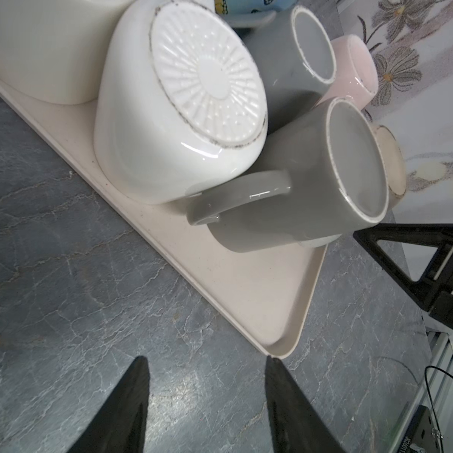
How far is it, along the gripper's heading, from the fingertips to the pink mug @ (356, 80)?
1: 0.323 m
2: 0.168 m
2
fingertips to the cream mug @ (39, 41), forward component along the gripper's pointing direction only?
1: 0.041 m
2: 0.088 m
2
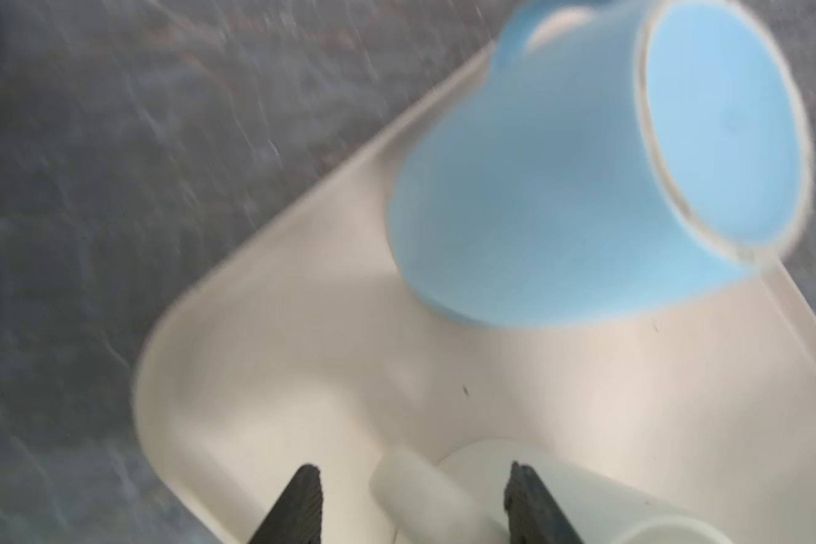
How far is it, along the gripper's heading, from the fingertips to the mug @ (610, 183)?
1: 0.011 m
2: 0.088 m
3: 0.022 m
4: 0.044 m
1
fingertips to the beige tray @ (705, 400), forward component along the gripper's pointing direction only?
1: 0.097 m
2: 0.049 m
1
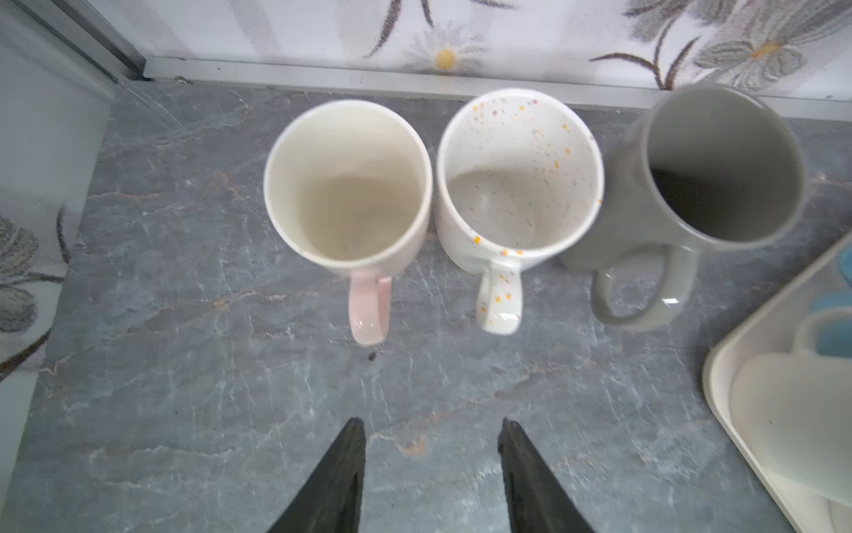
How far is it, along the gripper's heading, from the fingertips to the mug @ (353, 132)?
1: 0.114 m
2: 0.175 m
1
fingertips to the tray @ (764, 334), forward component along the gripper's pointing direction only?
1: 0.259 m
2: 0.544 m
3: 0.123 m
3
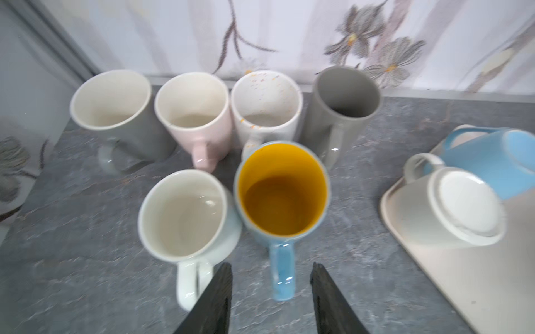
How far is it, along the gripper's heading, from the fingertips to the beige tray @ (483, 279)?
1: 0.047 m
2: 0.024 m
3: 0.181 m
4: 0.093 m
4
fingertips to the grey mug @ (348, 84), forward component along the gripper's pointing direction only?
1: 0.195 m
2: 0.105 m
1
